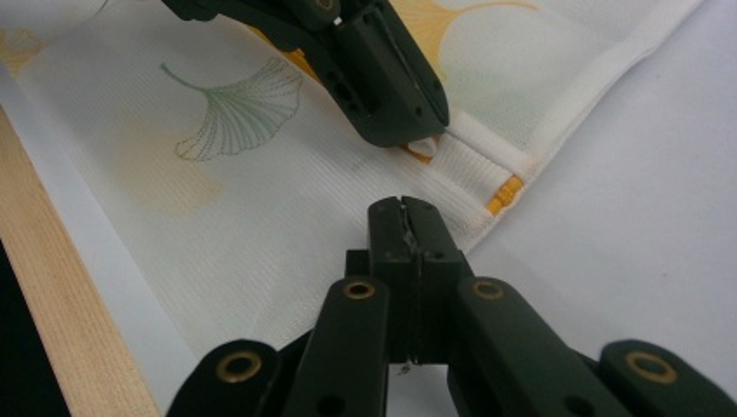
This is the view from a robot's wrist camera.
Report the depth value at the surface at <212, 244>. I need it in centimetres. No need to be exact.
approximately 12 centimetres
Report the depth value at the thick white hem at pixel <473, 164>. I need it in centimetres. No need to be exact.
approximately 11 centimetres
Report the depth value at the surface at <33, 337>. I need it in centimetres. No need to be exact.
approximately 14 centimetres
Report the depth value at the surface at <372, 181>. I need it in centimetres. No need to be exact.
approximately 12 centimetres
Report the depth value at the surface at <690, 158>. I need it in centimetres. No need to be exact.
approximately 11 centimetres
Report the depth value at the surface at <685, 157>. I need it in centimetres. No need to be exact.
approximately 11 centimetres
